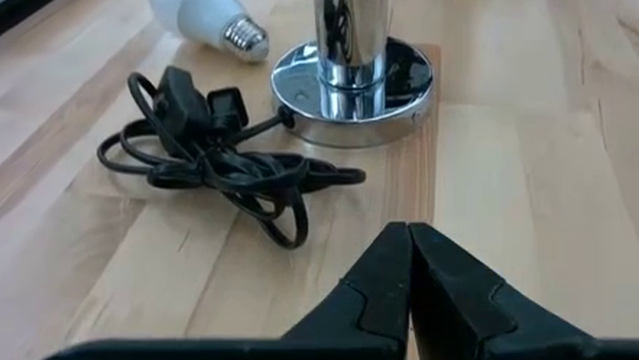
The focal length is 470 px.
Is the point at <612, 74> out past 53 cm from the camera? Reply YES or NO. NO.
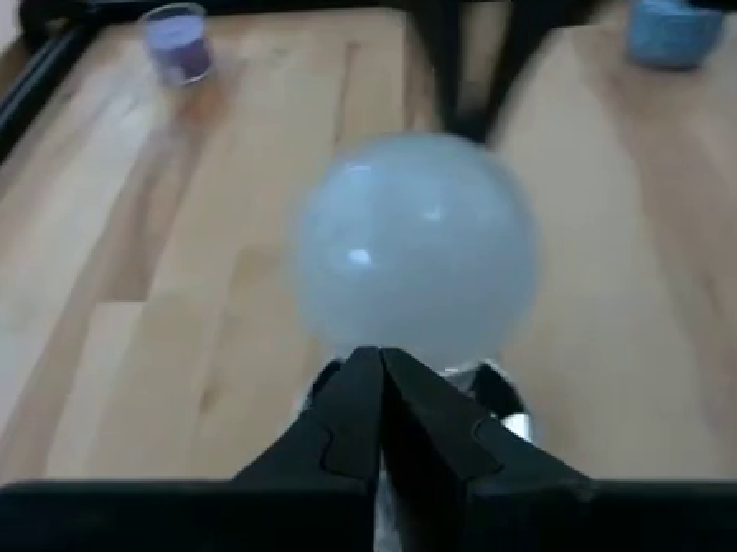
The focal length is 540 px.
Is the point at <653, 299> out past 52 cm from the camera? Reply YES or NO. NO.
